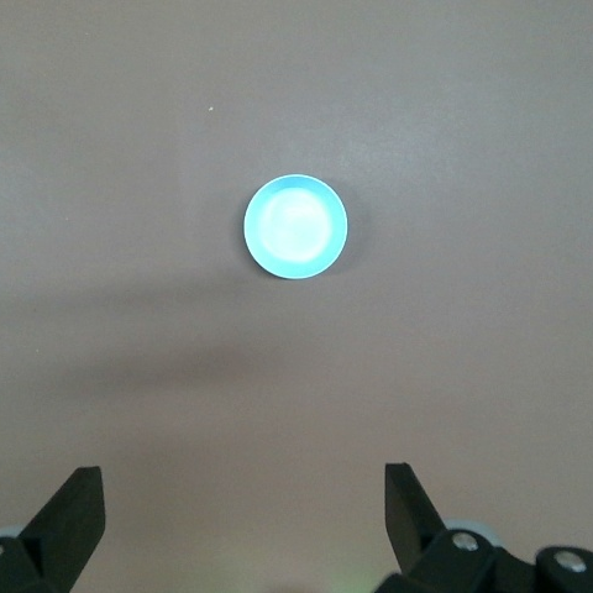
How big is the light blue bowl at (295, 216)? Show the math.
Real size ≈ 12.3 cm
Edge pixels: (295, 174), (295, 278)
Size in pixels = 278 - 174 = 104 px
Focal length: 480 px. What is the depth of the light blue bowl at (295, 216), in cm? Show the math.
Depth = focal length × real size / size in pixels = 480 × 12.3 / 104 = 56.8 cm
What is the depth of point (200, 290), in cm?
61.5
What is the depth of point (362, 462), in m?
0.653
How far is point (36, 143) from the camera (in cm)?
58.5
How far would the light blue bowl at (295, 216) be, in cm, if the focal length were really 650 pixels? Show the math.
Depth = focal length × real size / size in pixels = 650 × 12.3 / 104 = 76.9 cm
